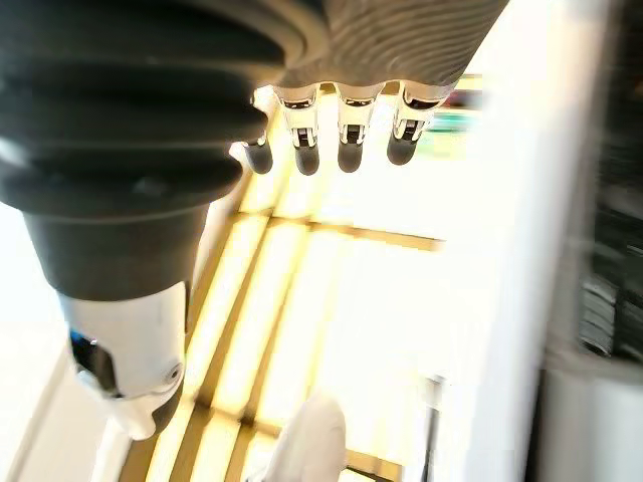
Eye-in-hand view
**Compared with the surface at (19, 54), is the surface at (190, 254) closer to the camera? True or false?**
False

**I want to know how far the surface at (259, 116) is from the camera. [centimetres]**
6.7 centimeters

**Let me know the depth of the surface at (342, 30). [centimetres]**
6.9 centimeters

**Find the distance between the surface at (136, 221) and the camera. [centimetres]**
5.9 centimeters

**How far does the surface at (375, 65) lie from the point of view of this shot? [centimetres]**
8.3 centimeters

**Guess how far the surface at (145, 388) is from the lens. [centimetres]**
8.3 centimeters

